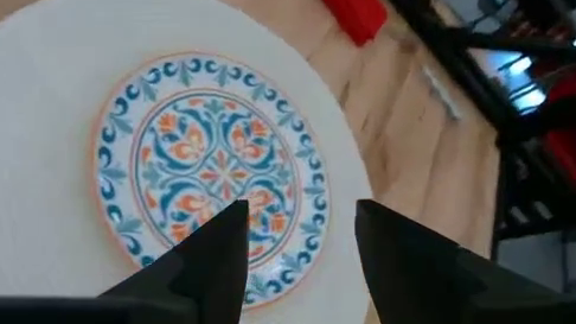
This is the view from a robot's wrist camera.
please estimate depth for the point at 139,131
I need it in centimeters. Just the number. 27.3
Please determine whether the point at 84,2 is closer to the camera than the point at 222,274. Answer yes or no. No.
Any idea how far the point at 222,274 is from the point at 473,36, in centimeters? Just the number. 68.4
